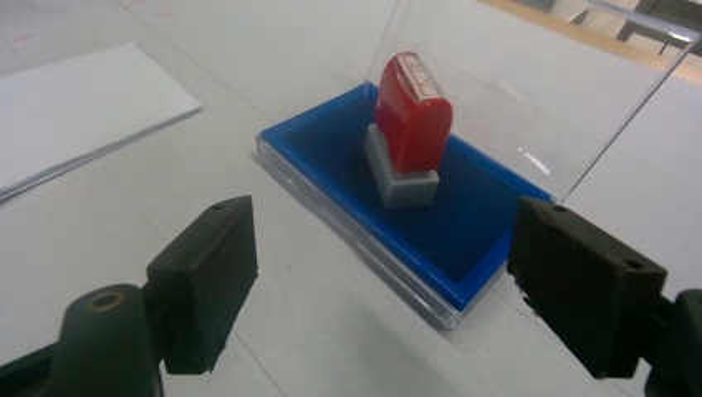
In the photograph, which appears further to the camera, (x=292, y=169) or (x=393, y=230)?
(x=292, y=169)

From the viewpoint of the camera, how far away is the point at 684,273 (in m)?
0.177

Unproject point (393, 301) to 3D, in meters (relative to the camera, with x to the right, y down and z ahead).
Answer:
(0.018, 0.045, 0.155)

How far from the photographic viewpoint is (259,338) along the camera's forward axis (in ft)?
0.461

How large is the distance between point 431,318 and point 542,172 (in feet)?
0.403

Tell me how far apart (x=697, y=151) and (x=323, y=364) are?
0.285m

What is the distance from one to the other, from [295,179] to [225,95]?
0.098 metres

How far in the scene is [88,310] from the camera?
0.193ft

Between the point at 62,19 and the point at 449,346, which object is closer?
the point at 449,346

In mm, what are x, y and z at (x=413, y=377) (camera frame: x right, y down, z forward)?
(24, 68, 136)

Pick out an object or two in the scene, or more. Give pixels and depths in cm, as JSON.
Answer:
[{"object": "red stamp", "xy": [411, 114], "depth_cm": 14.2}]

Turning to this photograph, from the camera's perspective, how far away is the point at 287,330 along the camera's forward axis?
0.470ft

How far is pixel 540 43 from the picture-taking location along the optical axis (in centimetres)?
28.6

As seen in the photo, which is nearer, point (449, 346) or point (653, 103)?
point (449, 346)

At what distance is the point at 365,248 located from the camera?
0.549 feet

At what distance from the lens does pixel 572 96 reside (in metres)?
0.274

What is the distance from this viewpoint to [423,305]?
0.498ft

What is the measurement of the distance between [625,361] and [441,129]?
0.325ft
